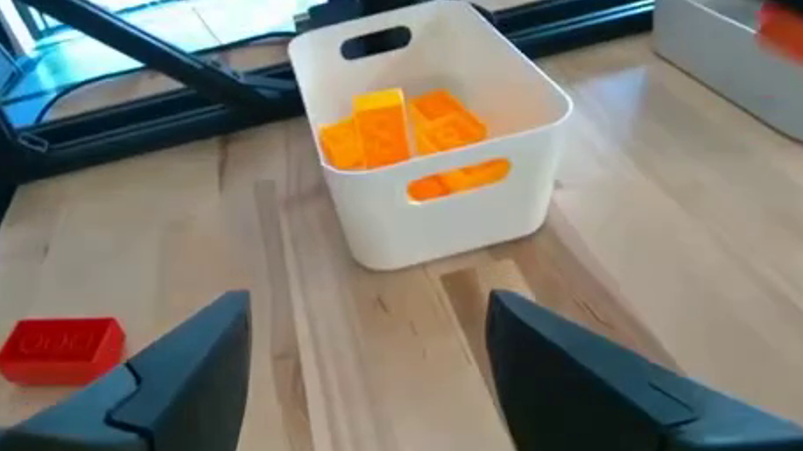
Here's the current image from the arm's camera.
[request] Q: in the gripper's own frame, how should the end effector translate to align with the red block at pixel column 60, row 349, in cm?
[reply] left: 15.6 cm, down: 12.5 cm
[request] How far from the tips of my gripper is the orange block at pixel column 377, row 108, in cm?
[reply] approx. 27.1 cm
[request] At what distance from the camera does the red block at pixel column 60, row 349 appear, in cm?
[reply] approx. 31.6 cm
